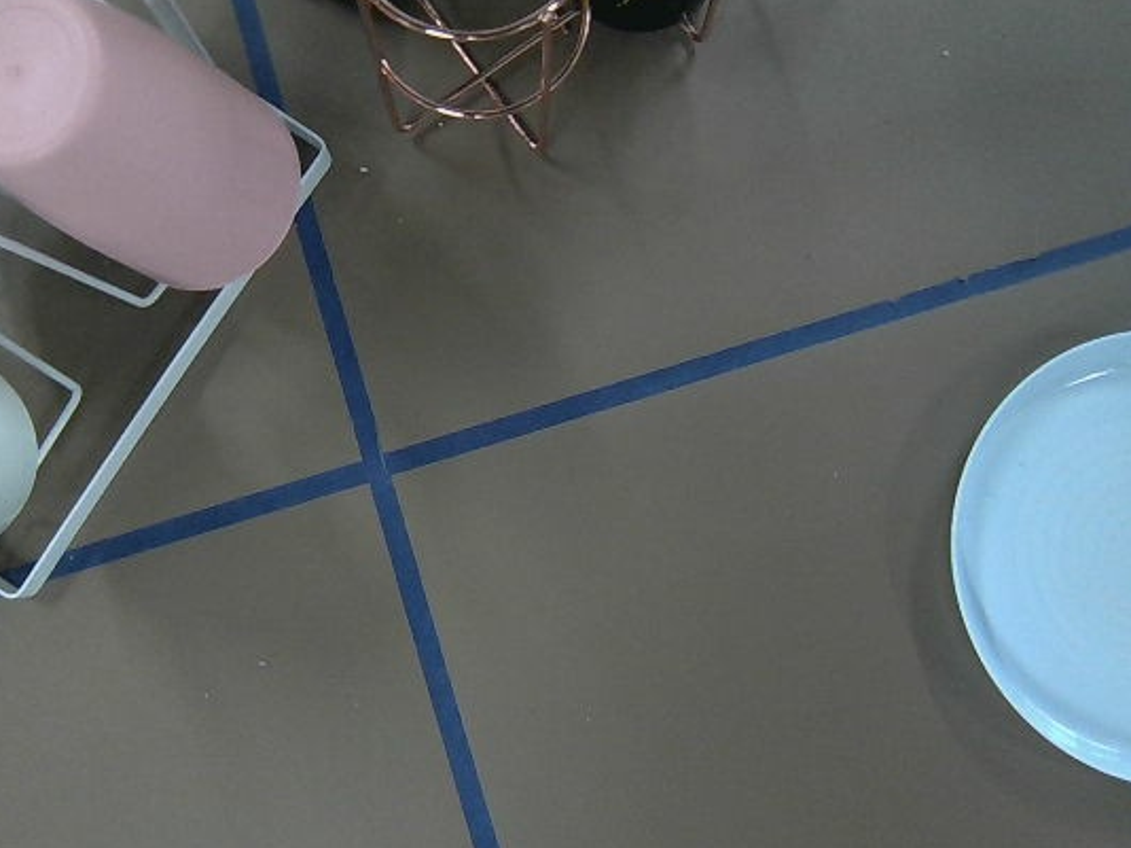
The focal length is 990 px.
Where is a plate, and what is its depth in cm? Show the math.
Position in the image: (1081, 497)
Opposite edges: (1078, 346), (1078, 760)
Size in the image = 760 - 346 = 414 px
Actual size ≈ 17.1 cm
Distance from the camera = focal length · actual size / size in the image = 990 · 17.1 / 414 = 40.9 cm
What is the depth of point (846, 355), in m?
0.425
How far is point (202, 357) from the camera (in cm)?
42.1
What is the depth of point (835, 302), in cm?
42.7
